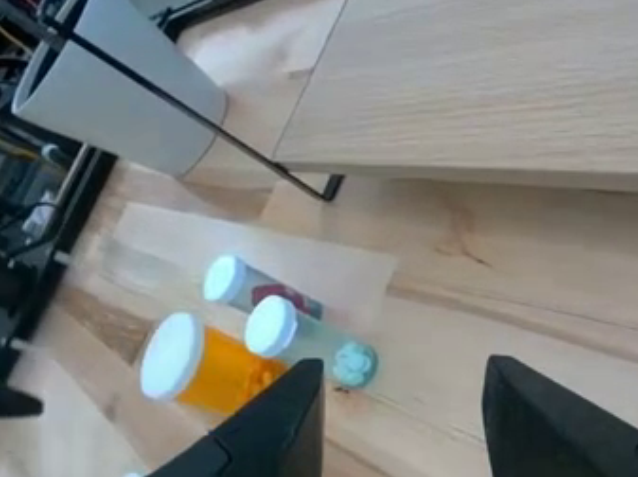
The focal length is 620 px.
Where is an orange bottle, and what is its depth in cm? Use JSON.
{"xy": [199, 370], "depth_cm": 29.4}
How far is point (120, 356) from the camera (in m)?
0.496
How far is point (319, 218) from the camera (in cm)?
37.4
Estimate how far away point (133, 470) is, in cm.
40.9
